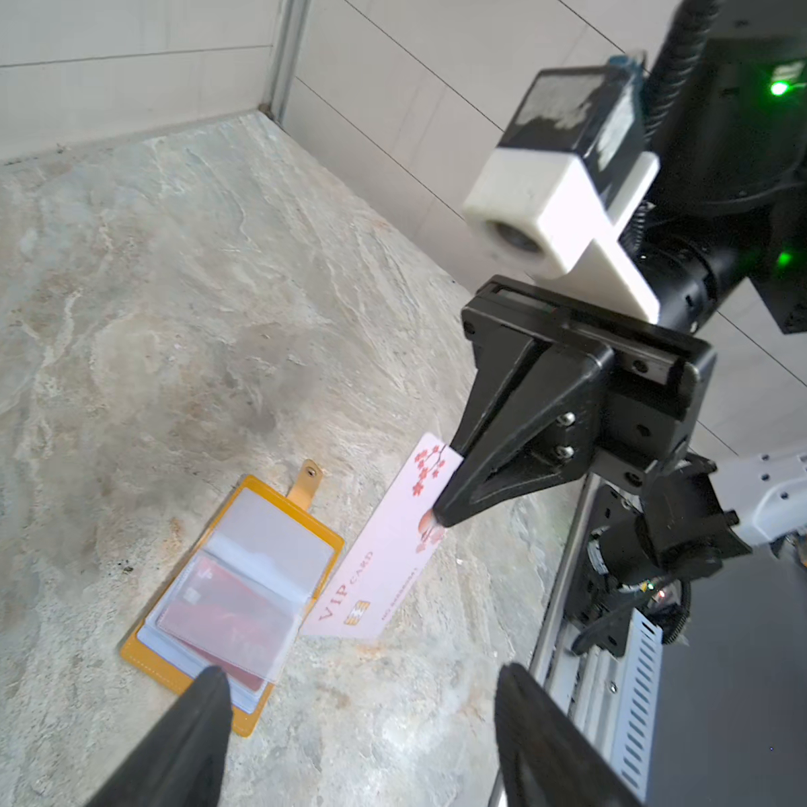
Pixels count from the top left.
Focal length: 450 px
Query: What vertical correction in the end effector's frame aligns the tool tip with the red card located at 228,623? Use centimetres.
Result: 18.2 centimetres down
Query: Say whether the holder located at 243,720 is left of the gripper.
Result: Yes
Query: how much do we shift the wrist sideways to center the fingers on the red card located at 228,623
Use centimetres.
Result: 9.5 centimetres left
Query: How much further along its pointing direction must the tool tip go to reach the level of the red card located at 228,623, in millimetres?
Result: 179 millimetres
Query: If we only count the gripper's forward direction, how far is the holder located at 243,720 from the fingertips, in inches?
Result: 5.4 inches
